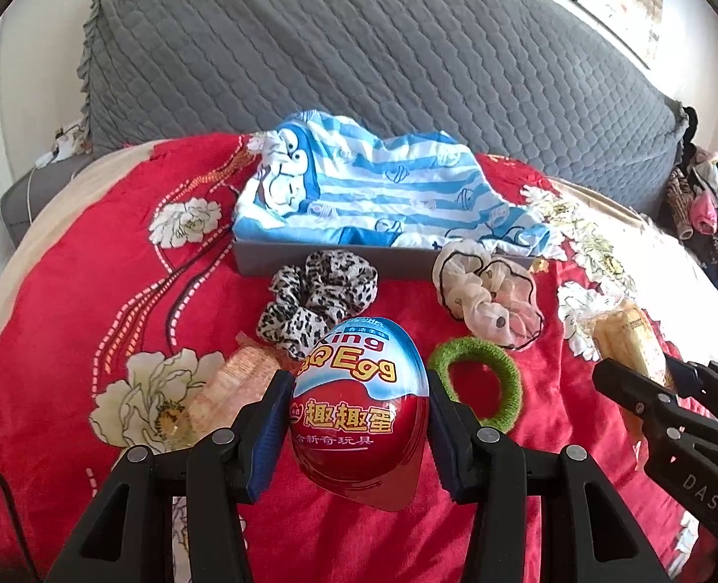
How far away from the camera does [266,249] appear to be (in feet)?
0.830

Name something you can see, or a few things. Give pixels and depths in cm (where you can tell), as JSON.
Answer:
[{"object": "red floral blanket", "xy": [92, 315]}, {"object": "leopard scrunchie", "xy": [313, 299], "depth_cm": 22.2}, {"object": "blue striped cloth", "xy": [378, 197], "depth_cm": 38.6}, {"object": "grey tray", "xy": [396, 265], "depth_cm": 27.4}, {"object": "grey quilted cushion", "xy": [363, 67], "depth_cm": 52.4}, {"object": "cream scrunchie", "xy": [491, 294]}]

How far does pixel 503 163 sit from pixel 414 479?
645mm

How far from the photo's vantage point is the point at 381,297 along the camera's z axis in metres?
0.266

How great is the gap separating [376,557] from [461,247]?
22.9 centimetres

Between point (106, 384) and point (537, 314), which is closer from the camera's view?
point (106, 384)

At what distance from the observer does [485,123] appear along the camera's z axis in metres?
0.626

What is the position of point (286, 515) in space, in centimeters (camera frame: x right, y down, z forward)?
(-4.1, 12.7, 13.6)

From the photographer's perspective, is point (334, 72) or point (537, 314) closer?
point (537, 314)

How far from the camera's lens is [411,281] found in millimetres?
285

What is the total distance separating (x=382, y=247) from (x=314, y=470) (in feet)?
0.661

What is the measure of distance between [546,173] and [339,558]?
95.1cm

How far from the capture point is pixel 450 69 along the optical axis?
21.18 inches

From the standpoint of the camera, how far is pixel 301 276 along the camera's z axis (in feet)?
0.784

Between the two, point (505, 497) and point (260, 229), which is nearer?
point (505, 497)

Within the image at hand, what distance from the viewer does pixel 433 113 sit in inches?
23.75

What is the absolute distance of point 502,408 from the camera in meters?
0.185

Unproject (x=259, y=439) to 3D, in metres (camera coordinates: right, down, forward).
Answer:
(-0.028, 0.041, 0.075)
